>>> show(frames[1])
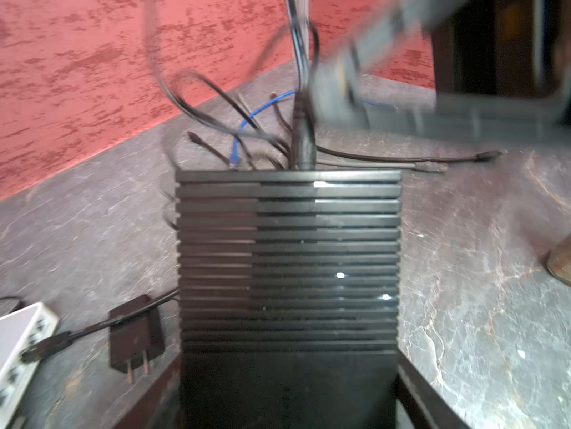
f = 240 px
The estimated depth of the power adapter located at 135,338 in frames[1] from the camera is twenty-one centimetres.
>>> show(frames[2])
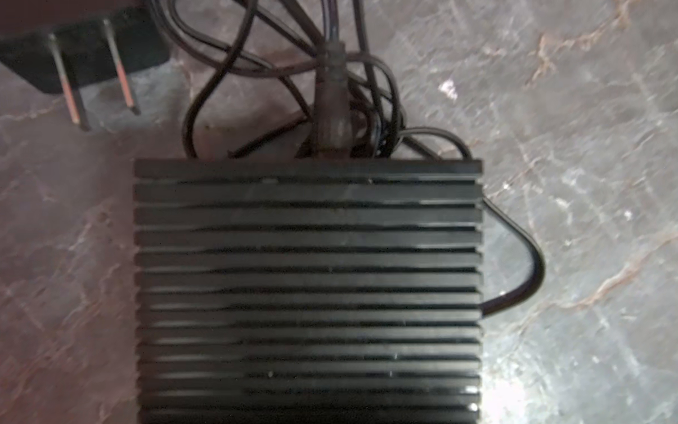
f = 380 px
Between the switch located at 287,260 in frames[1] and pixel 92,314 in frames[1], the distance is twenty-eight centimetres.
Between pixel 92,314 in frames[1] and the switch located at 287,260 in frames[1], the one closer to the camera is the switch located at 287,260 in frames[1].
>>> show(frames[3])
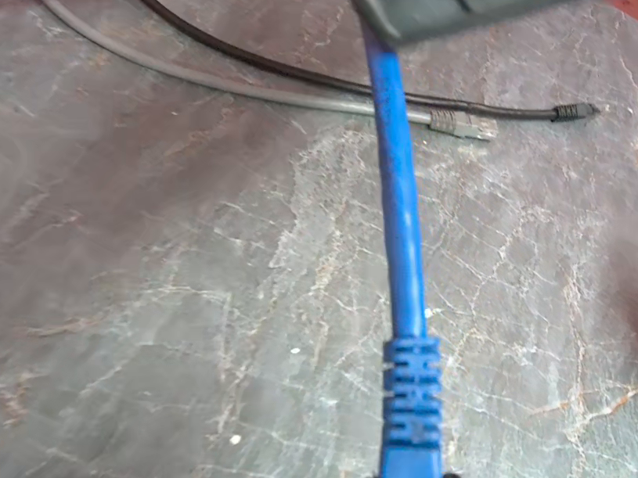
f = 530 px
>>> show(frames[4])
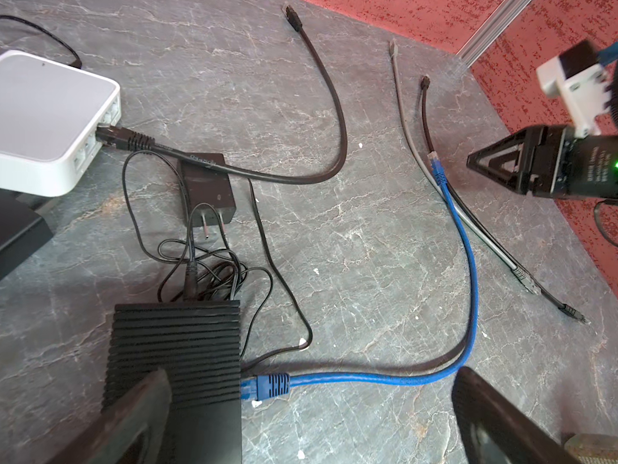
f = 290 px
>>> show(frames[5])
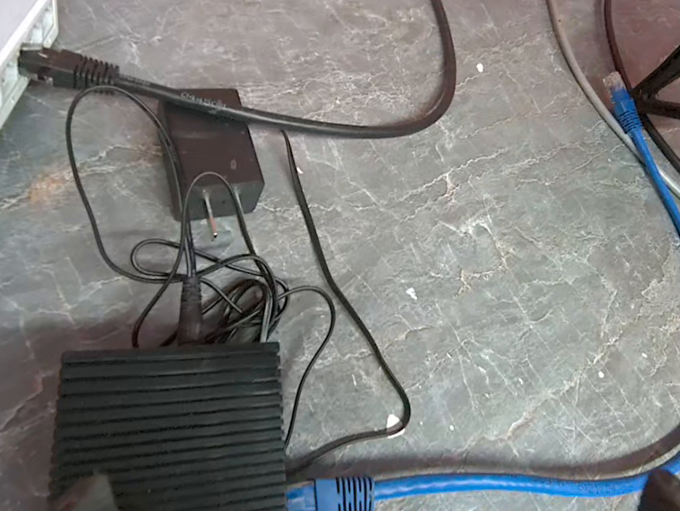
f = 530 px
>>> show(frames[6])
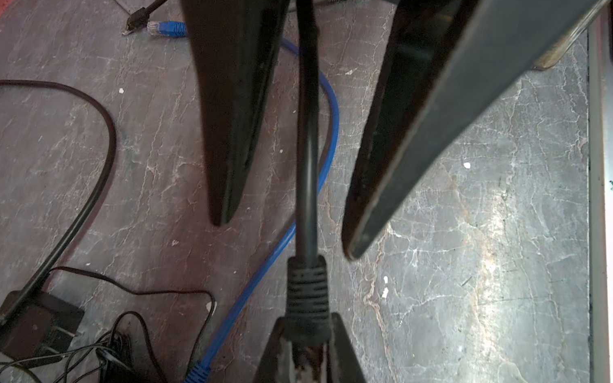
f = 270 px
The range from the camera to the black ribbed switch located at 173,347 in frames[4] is sixteen centimetres.
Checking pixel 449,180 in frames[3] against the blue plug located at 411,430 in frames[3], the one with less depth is the blue plug located at 411,430 in frames[3].
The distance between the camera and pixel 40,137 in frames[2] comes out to ten centimetres.
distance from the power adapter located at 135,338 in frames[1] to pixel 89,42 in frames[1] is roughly forty-six centimetres
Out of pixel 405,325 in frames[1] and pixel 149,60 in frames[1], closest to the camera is pixel 405,325 in frames[1].
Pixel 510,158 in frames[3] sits thirty-one centimetres from the camera.
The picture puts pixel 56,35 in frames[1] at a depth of thirty-seven centimetres.
